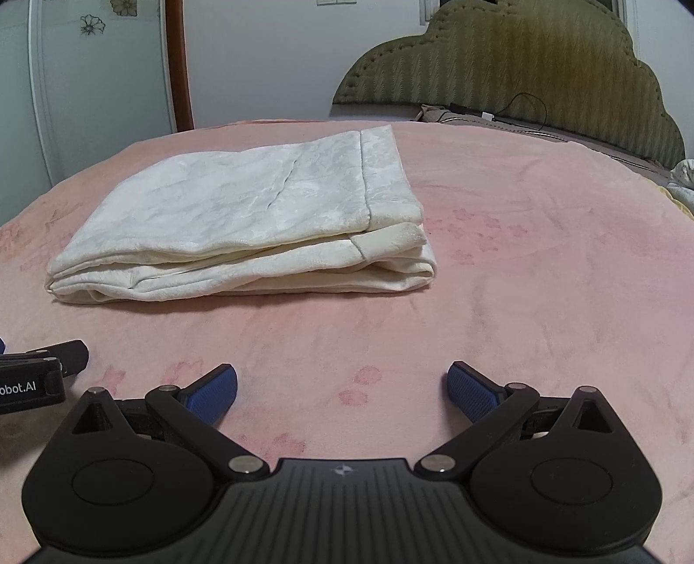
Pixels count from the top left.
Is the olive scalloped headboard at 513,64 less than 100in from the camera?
Yes
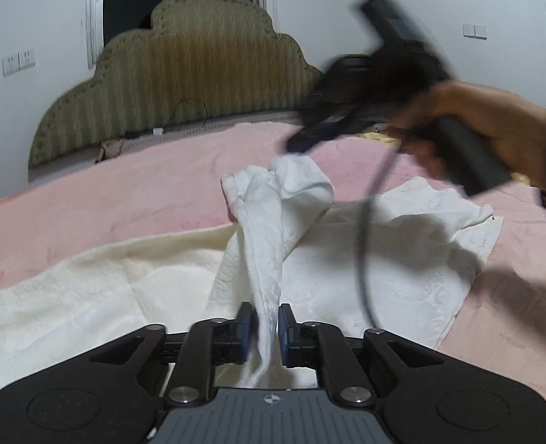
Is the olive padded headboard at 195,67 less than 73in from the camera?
Yes
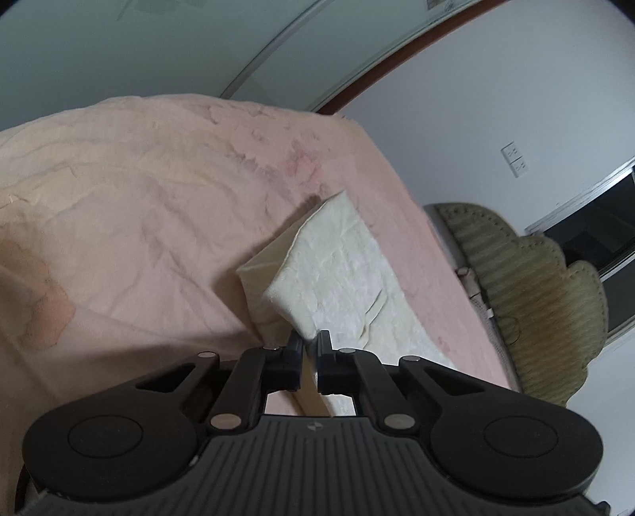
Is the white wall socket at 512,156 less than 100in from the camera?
Yes
